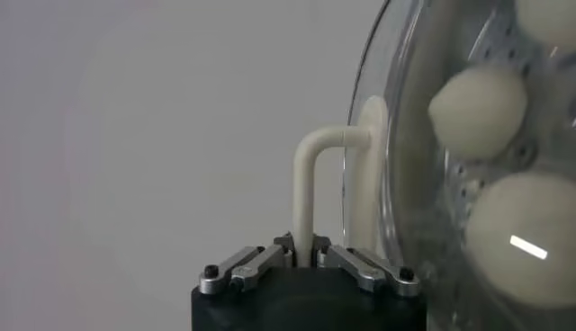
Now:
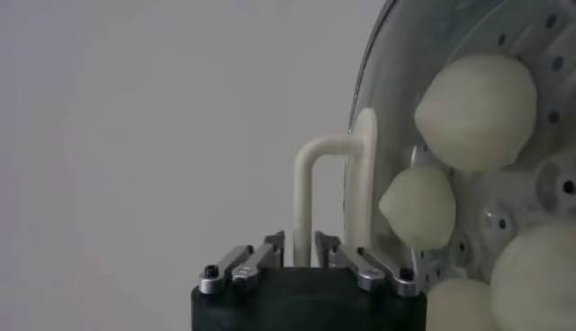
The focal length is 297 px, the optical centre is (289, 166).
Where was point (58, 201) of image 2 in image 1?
[52, 105]
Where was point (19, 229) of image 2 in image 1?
[6, 132]
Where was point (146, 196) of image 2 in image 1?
[149, 112]
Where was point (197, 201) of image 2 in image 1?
[204, 125]
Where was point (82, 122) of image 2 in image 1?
[82, 17]
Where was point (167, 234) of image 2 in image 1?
[169, 156]
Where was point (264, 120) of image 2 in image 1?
[287, 43]
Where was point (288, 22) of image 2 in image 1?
out of view
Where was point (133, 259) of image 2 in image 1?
[130, 178]
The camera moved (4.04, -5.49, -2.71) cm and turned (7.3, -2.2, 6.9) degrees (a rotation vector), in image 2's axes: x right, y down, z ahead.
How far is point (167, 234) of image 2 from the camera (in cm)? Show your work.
Same point in image 1: (169, 156)
Lens distortion: small
Without the rotation = (169, 156) rotated by (-7.3, 2.2, -6.9) degrees = (183, 207)
Parallax in y = 207 - 234 = -27 px
Pixels from centre = 207 - 166 = 41 px
Depth = (focal length * move down - pixels from centre * move ahead) / parallax = (297 * (-5.49) - 41 * (-2.71)) / (-27) = (-1630.53 - (-111.11)) / (-27) = -1519.42 / (-27) = 56.3 cm
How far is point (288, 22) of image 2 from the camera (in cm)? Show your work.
Same point in image 1: out of view, so can't triangulate
Depth ~ 48.9 cm
